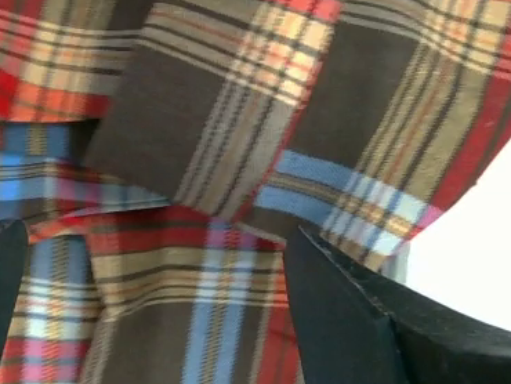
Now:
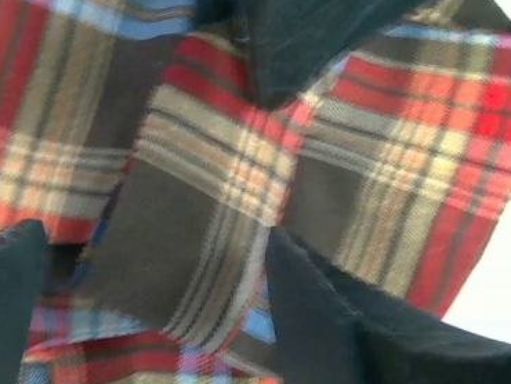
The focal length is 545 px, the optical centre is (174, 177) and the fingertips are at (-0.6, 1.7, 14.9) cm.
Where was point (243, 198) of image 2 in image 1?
[258, 74]
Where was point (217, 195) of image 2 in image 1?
[226, 73]
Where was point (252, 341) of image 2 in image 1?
[266, 214]
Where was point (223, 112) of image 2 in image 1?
out of view
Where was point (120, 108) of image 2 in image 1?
out of view
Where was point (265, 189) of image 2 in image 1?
[288, 63]
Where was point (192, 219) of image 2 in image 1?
[196, 99]
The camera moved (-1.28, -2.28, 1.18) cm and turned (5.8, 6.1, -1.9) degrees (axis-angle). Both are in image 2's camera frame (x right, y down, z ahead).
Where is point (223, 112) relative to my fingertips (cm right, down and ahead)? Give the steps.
Same point in image 1: out of view, so can't triangulate
Depth by eye ≈ 16.7 cm
Right of the camera = (x - centre x) * depth / focal length = (223 - 174) * 16.7 / 545 = 1.5 cm
Down from the camera = (y - centre y) * depth / focal length = (112 - 177) * 16.7 / 545 = -2.0 cm
From the fingertips = (right, down, depth) - fingertips = (1.5, -2.0, 16.7) - (-0.6, 1.7, 14.9) = (2.1, -3.7, 1.8) cm
Would the fingertips close on that exact spot? no
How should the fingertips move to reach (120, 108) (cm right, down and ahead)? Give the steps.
Same point in image 1: out of view, so can't triangulate
Depth by eye ≈ 18.2 cm
Right of the camera = (x - centre x) * depth / focal length = (120 - 174) * 18.2 / 545 = -1.8 cm
Down from the camera = (y - centre y) * depth / focal length = (108 - 177) * 18.2 / 545 = -2.3 cm
From the fingertips = (right, down, depth) - fingertips = (-1.8, -2.3, 18.2) - (-0.6, 1.7, 14.9) = (-1.2, -4.0, 3.3) cm
Would the fingertips close on that exact spot? no
